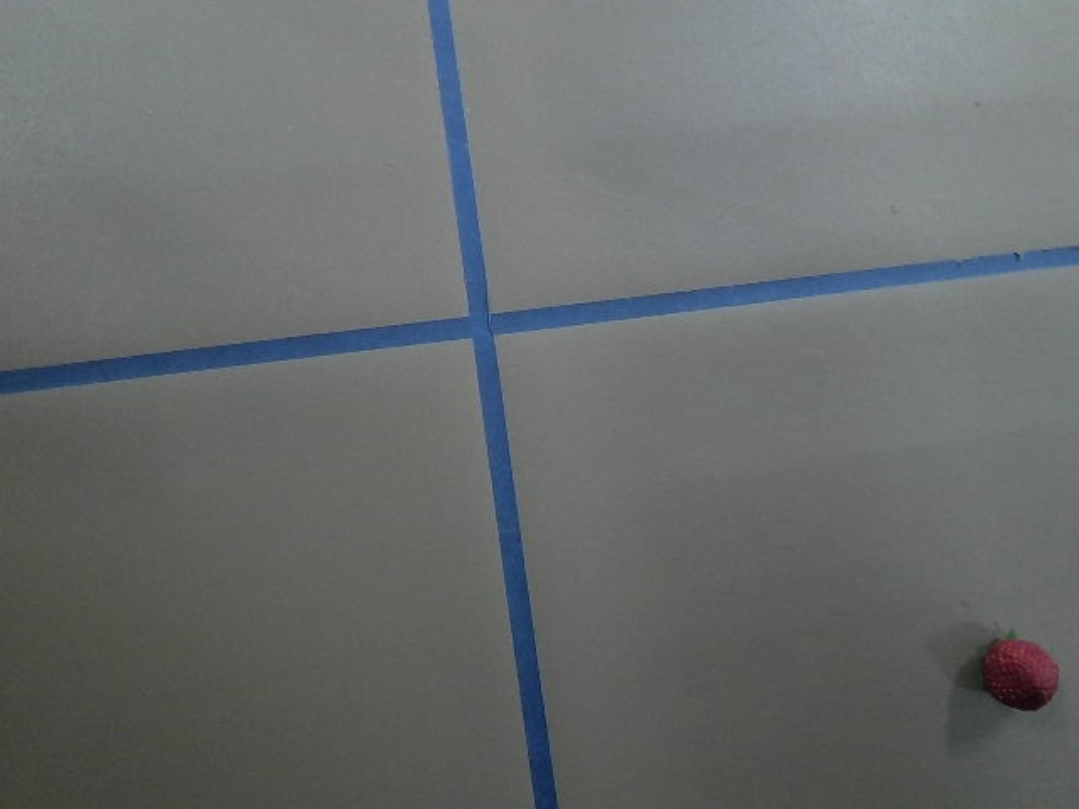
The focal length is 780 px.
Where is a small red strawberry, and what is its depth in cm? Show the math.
Location: (1020, 673)
Opposite edges: (1005, 704), (1035, 644)
Size in pixels = √((1035 - 1005)² + (704 - 644)²) = 67 px
Real size ≈ 3.0 cm
Distance = focal length · real size / size in pixels = 780 · 3.0 / 67 = 34.9 cm
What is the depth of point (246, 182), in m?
0.349
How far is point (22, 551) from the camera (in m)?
0.327
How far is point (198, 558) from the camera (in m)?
0.334
